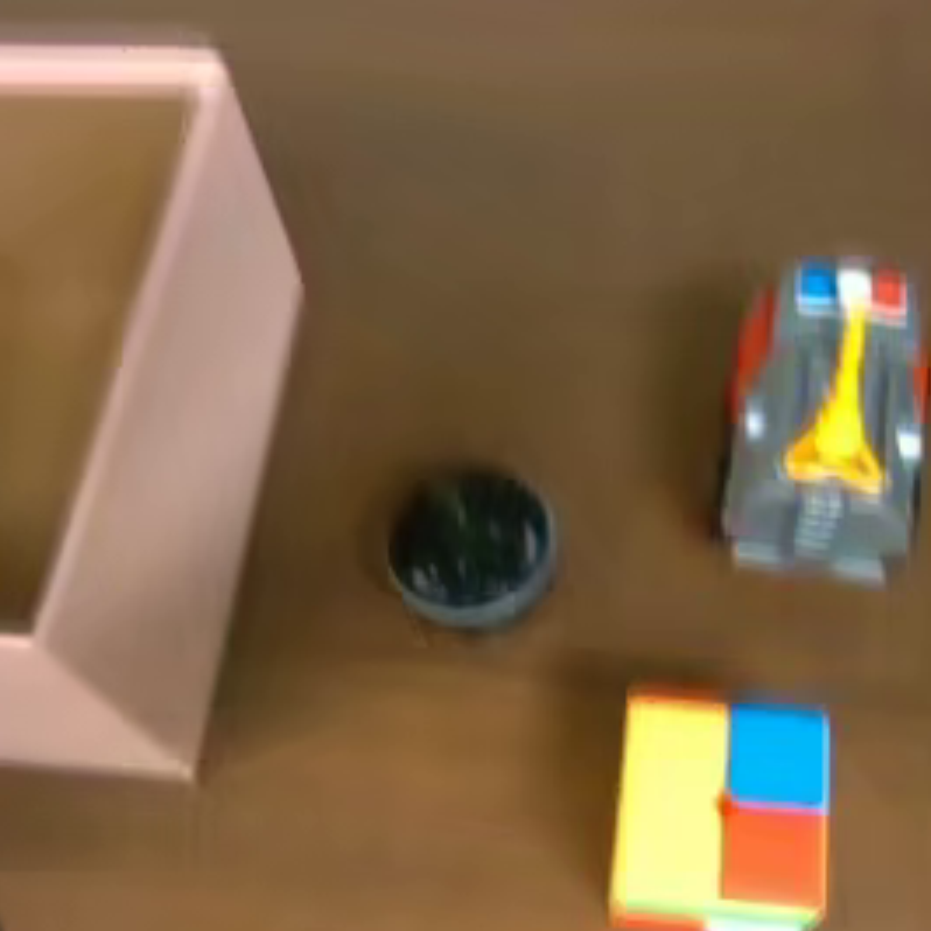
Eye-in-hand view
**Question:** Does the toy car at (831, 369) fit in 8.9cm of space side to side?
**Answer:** yes

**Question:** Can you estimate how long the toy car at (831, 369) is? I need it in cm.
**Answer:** 8.6cm

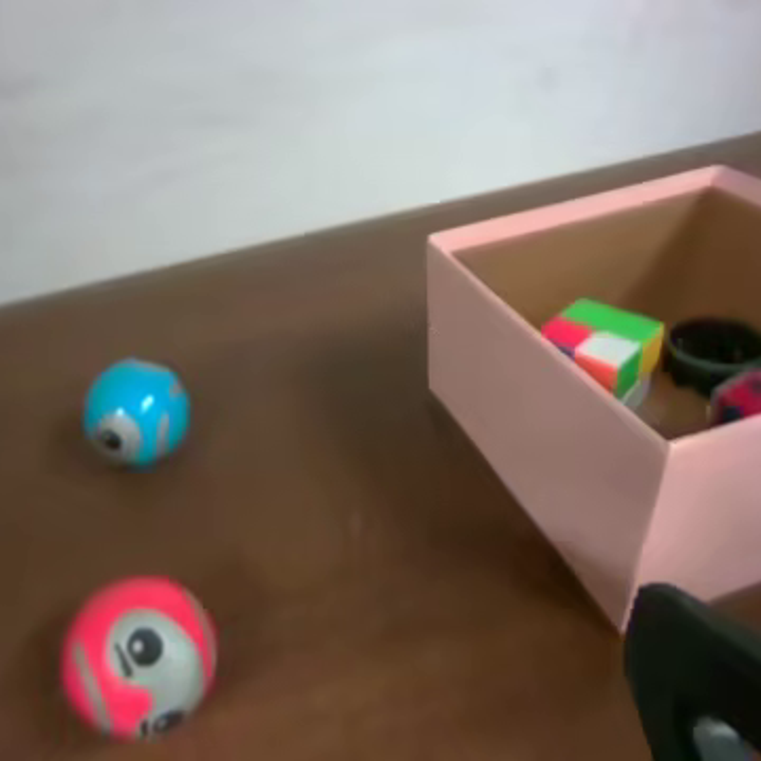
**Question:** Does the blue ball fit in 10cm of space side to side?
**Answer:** yes

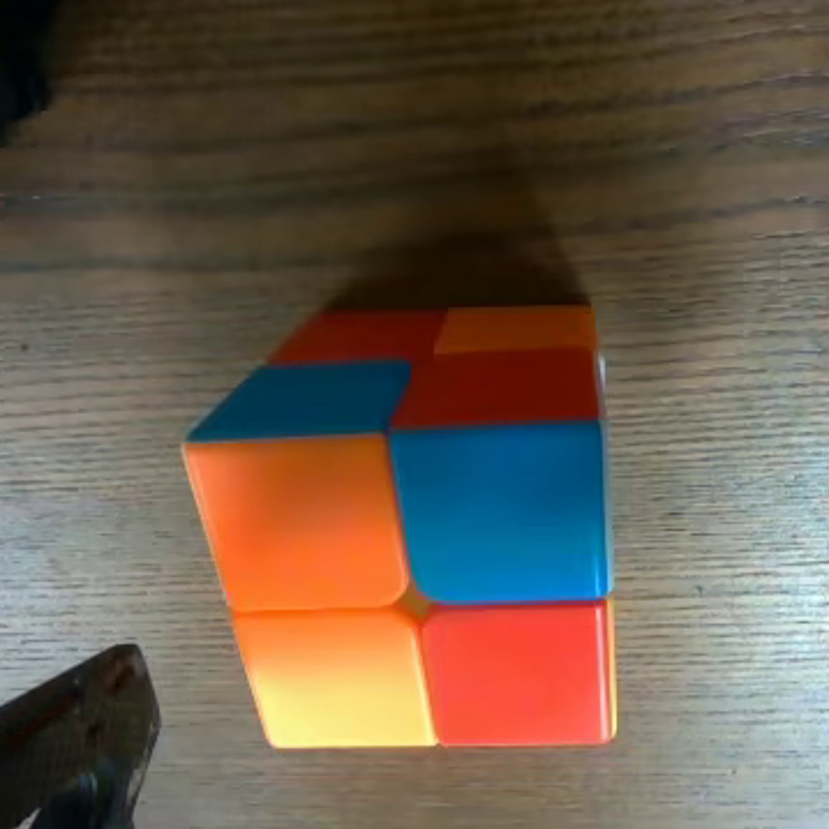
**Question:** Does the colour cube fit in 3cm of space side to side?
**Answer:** no

